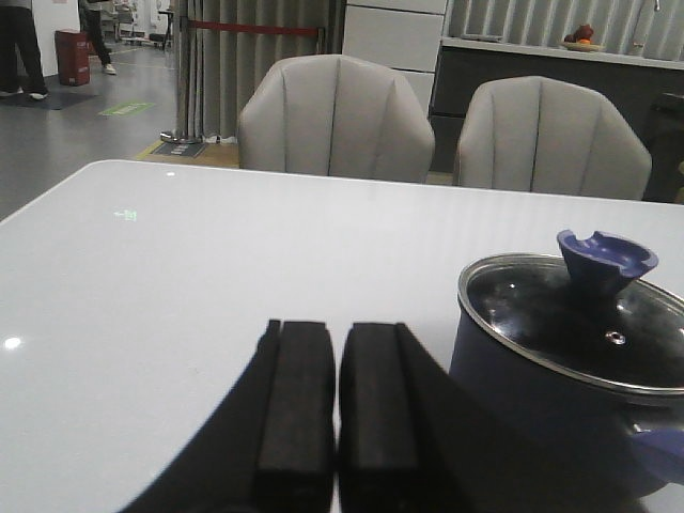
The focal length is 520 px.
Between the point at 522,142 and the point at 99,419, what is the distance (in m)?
1.237

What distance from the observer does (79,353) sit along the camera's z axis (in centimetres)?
40.5

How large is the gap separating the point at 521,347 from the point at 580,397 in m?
0.039

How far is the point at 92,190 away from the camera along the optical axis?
73.2 centimetres

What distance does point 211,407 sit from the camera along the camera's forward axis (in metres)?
0.365

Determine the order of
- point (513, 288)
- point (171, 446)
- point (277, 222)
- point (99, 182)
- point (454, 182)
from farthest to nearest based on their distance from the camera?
point (454, 182) > point (99, 182) > point (277, 222) > point (513, 288) > point (171, 446)

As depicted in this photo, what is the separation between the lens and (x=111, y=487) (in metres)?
0.298

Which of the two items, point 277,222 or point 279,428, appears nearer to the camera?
point 279,428

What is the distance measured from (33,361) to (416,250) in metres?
0.420

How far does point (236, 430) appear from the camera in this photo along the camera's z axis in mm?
72

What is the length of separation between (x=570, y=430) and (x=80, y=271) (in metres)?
0.450

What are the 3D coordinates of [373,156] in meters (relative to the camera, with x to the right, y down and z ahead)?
(0.079, -0.196, 1.347)

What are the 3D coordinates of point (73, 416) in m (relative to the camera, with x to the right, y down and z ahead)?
(-0.176, 0.120, 0.345)

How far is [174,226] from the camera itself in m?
0.648

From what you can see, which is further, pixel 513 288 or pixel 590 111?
pixel 590 111

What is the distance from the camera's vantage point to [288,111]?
1.313m

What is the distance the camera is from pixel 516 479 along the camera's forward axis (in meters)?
0.062

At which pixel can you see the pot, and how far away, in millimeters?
[556,397], 299 millimeters
